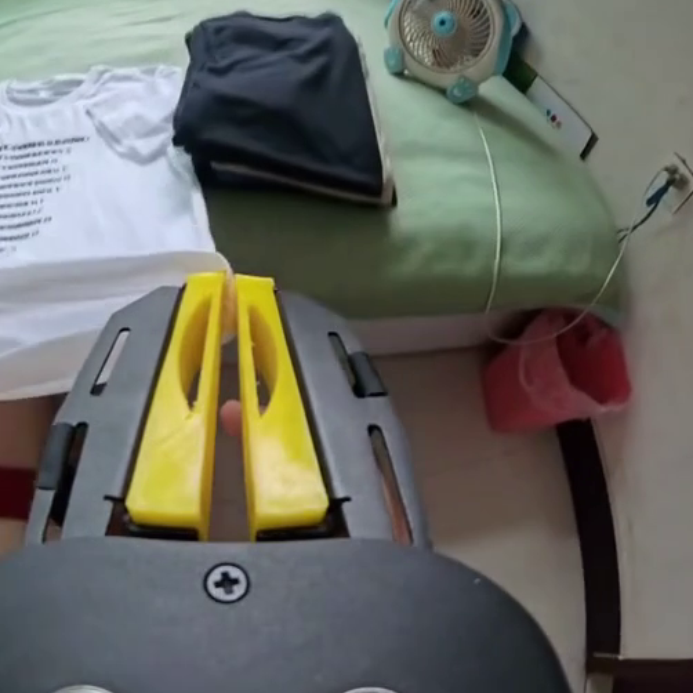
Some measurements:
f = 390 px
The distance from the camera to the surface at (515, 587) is 88.7 cm.
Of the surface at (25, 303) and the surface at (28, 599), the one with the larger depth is the surface at (25, 303).
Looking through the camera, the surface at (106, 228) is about 40.3 cm away.
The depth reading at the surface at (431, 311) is 61.9 cm.
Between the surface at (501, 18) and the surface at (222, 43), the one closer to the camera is the surface at (222, 43).
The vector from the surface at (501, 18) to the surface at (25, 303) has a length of 93.6 cm.
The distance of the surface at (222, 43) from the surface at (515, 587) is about 131.7 cm.
